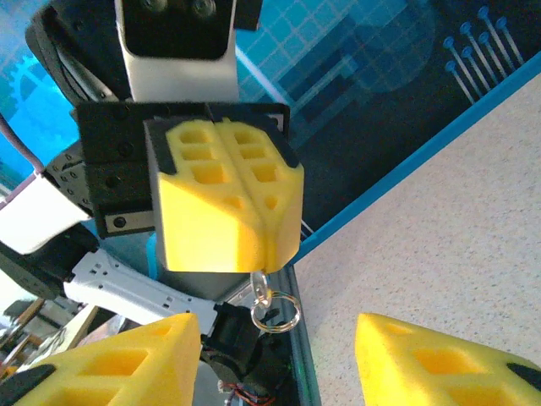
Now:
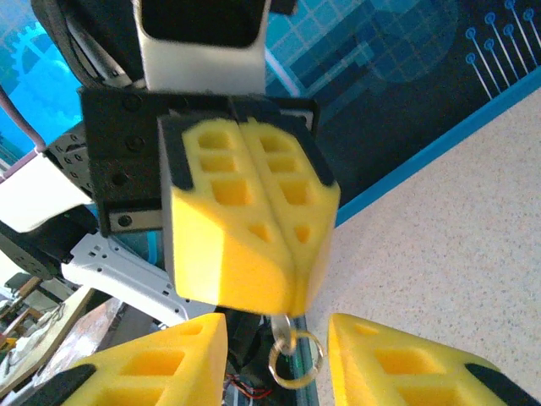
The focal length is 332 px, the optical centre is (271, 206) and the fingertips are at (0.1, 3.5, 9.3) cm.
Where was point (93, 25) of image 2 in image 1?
[81, 53]
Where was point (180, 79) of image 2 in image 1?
[162, 91]
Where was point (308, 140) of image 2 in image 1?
[277, 134]
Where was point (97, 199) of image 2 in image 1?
[93, 202]
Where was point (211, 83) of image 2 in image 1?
[190, 93]
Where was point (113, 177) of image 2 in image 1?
[107, 180]
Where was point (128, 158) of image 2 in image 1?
[119, 163]
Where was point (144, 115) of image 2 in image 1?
[131, 123]
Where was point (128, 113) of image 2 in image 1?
[118, 122]
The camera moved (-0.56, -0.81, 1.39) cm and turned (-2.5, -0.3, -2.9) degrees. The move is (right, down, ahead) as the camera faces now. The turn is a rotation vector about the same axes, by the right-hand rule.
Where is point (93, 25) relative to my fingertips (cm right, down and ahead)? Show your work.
Match in image 1: (81, 53)
Lens distortion: small
Without the rotation = (81, 53) rotated by (2.5, 0.3, 2.9) degrees = (88, 26)
Disparity in x = 88 - 93 = -5 px, too small to triangulate
Depth by eye: about 16.6 cm
Right of the camera: about -9.0 cm
Down from the camera: about -9.2 cm
Offset = (right, down, depth) - fingertips = (-9.0, -9.2, 16.6) - (0.1, 3.5, 9.3) = (-9.1, -12.7, 7.3) cm
Is that point where the fingertips would close? no
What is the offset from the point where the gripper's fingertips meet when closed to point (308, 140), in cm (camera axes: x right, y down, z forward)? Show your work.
Match in image 1: (277, 134)
Lens distortion: too large to triangulate
Depth by eye: about 11.6 cm
Right of the camera = (x - centre x) * depth / focal length = (308 - 271) * 11.6 / 332 = 1.3 cm
Down from the camera = (y - centre y) * depth / focal length = (140 - 206) * 11.6 / 332 = -2.3 cm
Offset = (right, down, depth) - fingertips = (1.3, -2.3, 11.6) - (0.1, 3.5, 9.3) = (1.2, -5.8, 2.3) cm
Is that point where the fingertips would close? no
